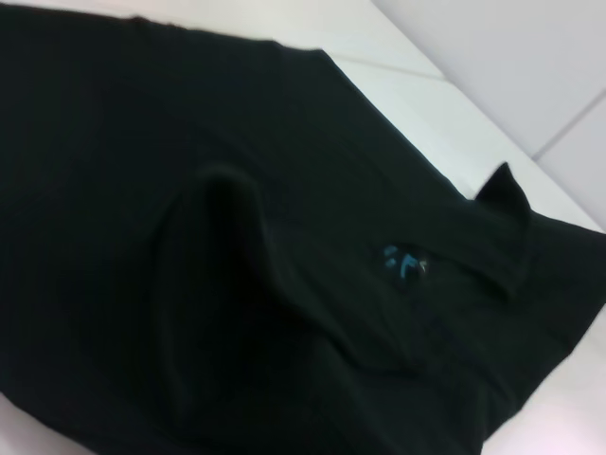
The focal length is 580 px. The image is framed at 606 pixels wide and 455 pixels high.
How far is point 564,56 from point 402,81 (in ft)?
0.916

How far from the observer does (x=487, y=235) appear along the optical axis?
1.757ft

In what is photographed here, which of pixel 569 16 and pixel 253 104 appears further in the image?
pixel 569 16

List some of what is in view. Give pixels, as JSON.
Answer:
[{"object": "label", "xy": [406, 264]}]

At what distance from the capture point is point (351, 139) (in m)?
0.542

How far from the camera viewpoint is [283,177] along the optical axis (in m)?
0.422

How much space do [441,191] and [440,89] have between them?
1.252ft

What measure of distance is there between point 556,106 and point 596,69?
0.074m

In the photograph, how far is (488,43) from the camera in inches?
37.40

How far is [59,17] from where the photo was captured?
39.3 cm

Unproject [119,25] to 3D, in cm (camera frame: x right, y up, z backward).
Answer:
(-13.2, 15.4, -43.5)

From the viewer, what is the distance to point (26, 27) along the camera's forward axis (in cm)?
36.3

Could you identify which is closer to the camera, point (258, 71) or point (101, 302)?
point (101, 302)

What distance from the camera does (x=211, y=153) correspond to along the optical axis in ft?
1.265

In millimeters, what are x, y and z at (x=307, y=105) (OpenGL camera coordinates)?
(10, 117, -539)

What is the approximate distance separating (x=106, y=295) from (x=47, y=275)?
0.025 metres

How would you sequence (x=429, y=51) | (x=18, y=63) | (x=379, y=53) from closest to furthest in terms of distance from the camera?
(x=18, y=63), (x=379, y=53), (x=429, y=51)

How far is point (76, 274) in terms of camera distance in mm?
249
